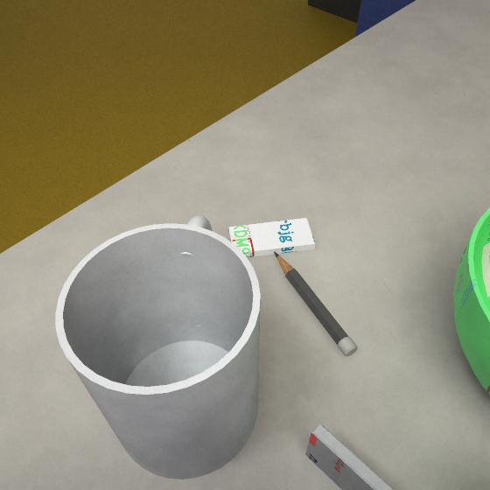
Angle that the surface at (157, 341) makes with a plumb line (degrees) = 0
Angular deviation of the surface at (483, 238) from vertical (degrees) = 8
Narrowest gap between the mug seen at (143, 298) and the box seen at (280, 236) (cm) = 4.8
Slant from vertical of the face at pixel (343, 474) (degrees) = 0
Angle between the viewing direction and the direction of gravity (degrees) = 41
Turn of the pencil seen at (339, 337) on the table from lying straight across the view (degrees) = 61
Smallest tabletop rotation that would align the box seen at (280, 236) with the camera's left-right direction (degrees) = 8
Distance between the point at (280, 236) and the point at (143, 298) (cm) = 13.3
